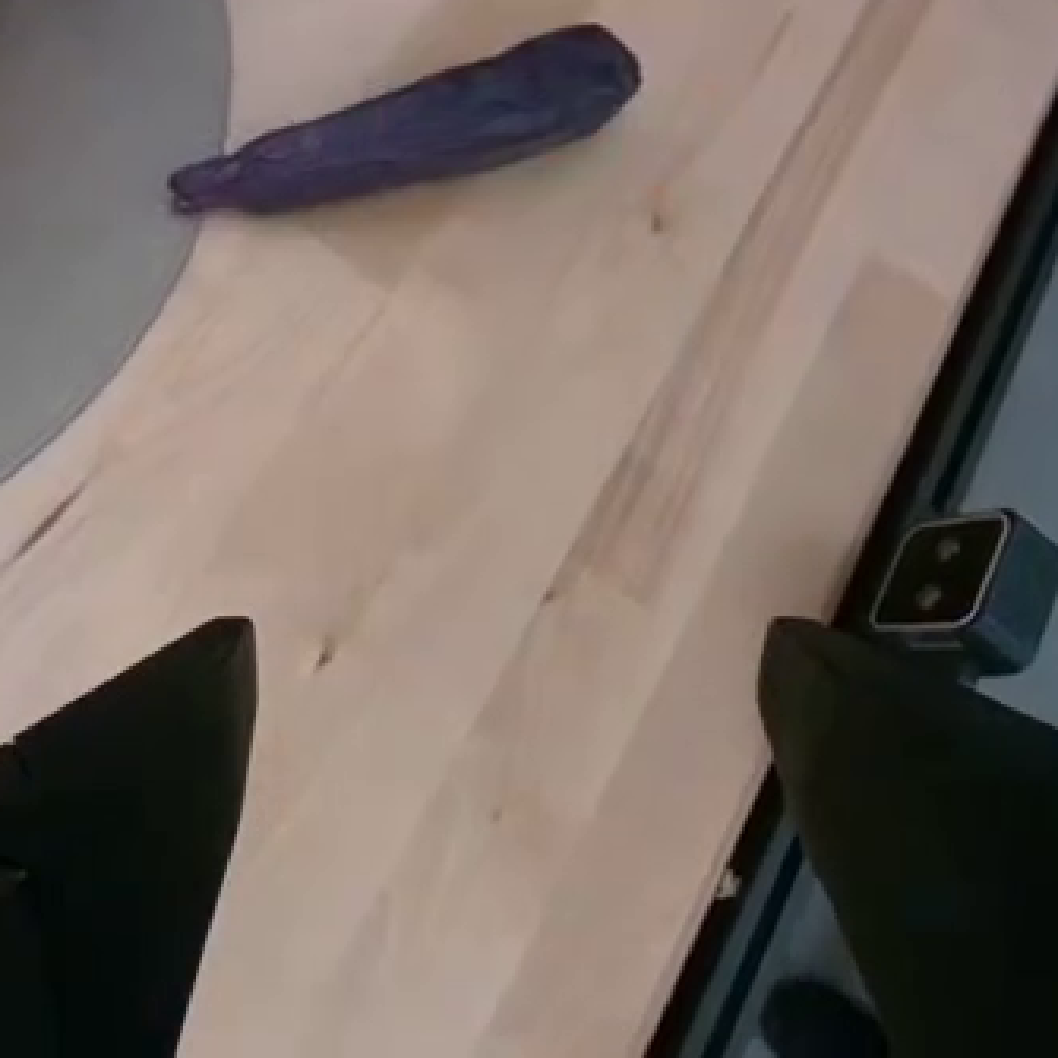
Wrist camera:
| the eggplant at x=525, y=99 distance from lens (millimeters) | 332 |
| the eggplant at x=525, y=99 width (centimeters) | 3 |
